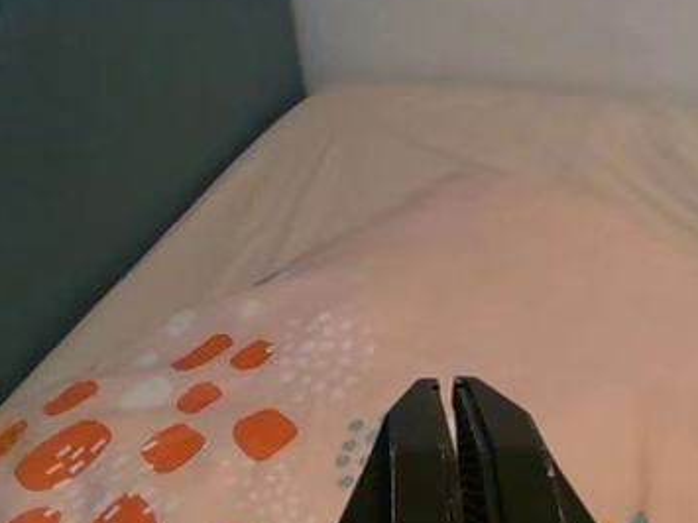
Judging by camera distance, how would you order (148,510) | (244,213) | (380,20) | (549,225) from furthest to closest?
(380,20) → (244,213) → (549,225) → (148,510)

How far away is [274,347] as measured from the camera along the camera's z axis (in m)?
0.43

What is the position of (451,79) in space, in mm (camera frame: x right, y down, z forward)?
(124, -216, 968)

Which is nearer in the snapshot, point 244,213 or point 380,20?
point 244,213

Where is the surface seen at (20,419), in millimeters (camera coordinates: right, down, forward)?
(-174, 85, 424)

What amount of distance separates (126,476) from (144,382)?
0.07 meters

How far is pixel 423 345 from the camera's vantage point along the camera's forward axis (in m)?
0.42

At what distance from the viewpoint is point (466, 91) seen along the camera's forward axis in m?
0.95

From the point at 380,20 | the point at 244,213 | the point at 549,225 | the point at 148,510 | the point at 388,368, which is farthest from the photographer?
the point at 380,20

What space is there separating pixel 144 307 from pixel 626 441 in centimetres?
46.7

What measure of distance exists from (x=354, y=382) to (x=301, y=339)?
45 mm

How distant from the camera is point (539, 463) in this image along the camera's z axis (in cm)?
8.4

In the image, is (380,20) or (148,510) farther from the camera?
(380,20)

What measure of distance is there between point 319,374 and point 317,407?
0.02 meters

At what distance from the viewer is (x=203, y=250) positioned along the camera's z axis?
0.78 m

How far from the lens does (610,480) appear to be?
1.196 ft

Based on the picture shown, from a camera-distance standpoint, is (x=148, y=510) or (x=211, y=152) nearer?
(x=148, y=510)

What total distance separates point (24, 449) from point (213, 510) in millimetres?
112

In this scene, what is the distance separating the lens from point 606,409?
1.249 feet

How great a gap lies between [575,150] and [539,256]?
0.38 metres

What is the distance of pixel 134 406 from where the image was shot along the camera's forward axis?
0.41 m

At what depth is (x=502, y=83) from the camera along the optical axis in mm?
944

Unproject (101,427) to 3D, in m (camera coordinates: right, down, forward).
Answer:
(-0.123, 0.083, 0.394)
